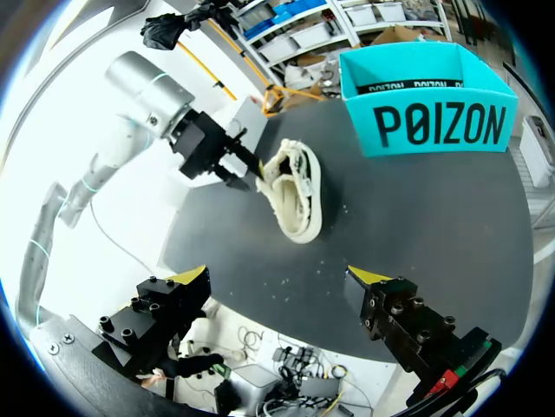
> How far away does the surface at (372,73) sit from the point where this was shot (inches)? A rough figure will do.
around 15 inches
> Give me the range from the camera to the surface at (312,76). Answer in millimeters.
around 1828 millimeters
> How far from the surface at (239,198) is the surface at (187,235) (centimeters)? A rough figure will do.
around 28 centimeters
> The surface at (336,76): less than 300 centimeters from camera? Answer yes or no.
yes
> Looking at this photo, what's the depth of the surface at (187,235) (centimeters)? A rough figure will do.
around 63 centimeters
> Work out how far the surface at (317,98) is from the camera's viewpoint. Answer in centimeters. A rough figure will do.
around 180 centimeters
